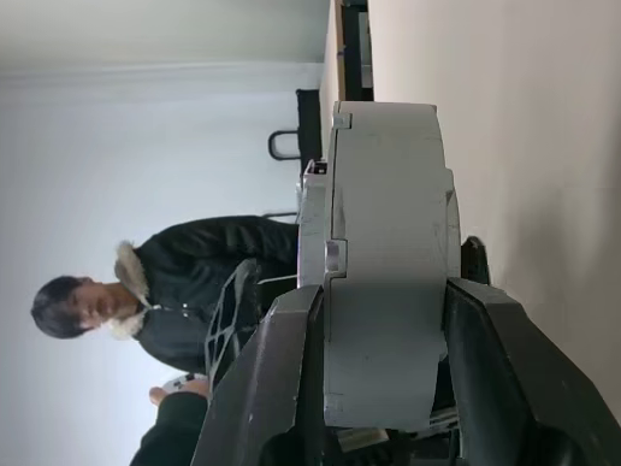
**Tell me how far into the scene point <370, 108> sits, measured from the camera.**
11.7 centimeters.

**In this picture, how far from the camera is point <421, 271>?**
9.5 centimeters.

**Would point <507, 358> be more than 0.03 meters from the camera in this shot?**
Yes.

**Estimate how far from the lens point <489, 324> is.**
7.5 centimeters.

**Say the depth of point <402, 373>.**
10.4 centimeters.

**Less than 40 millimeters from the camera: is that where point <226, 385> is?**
No.

